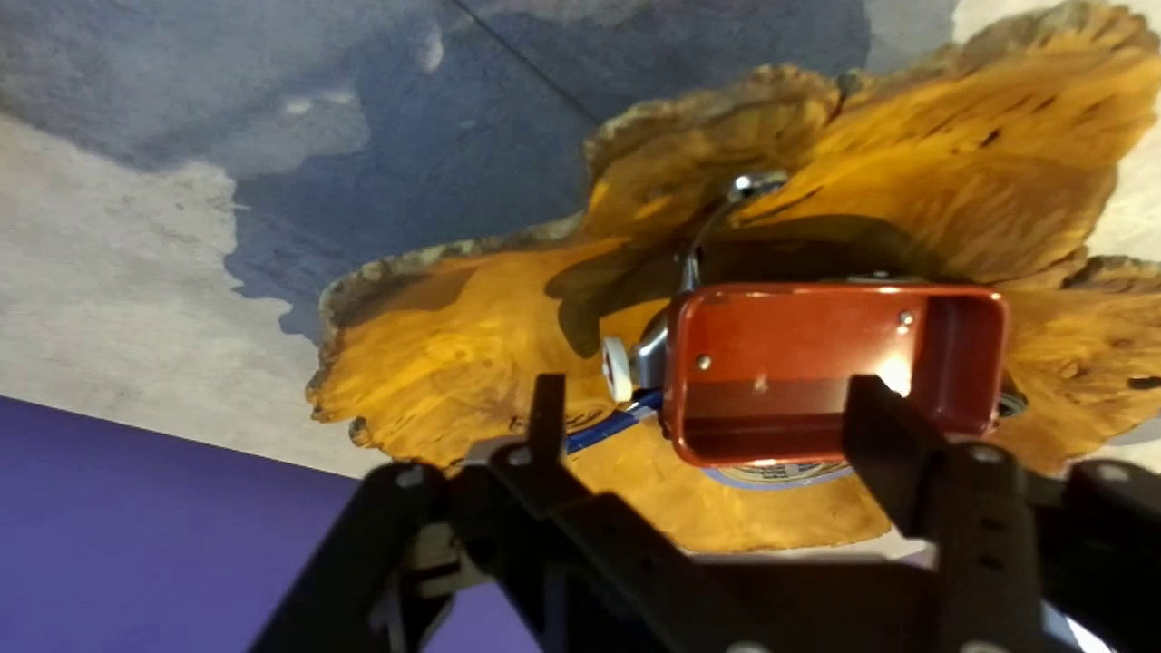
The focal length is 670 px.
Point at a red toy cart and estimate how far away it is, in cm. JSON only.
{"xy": [798, 336], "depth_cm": 18.9}
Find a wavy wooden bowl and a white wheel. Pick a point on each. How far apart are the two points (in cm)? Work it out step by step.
Wavy wooden bowl: pixel (453, 336), depth: about 19.5 cm
White wheel: pixel (618, 369), depth: about 19.4 cm
Gap in the image plane: about 4.9 cm
Depth gap = 19.5 - 19.4 = 0.1 cm
Straight-line distance = sqrt(gap in the image plane^2 + depth gap^2) = sqrt(4.9^2 + 0.1^2) = 4.9 cm
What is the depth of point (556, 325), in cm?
20.2
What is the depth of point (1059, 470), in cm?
28.5
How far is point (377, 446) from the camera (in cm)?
20.6
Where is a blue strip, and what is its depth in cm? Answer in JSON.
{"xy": [599, 436], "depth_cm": 22.8}
